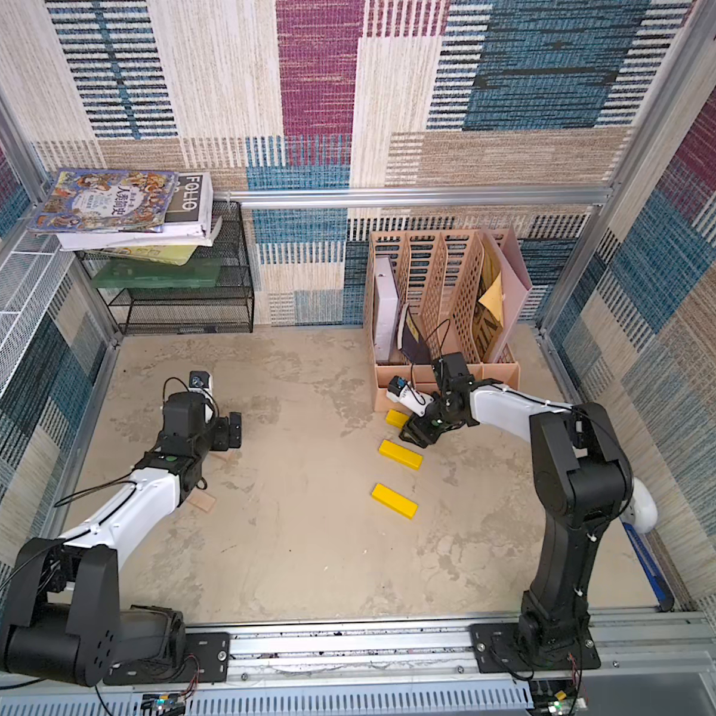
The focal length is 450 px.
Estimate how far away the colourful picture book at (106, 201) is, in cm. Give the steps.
Real size ≈ 23.8 cm
Endpoints: (40, 201), (171, 201)
Size in the image = 171 - 40 = 131 px
Depth = focal length × real size / size in the image = 450 × 23.8 / 131 = 81.8 cm
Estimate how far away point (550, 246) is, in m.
1.085
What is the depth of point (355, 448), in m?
0.992
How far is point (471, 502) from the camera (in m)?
0.921
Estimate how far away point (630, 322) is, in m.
0.945
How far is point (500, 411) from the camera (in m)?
0.681
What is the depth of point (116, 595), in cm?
45.3
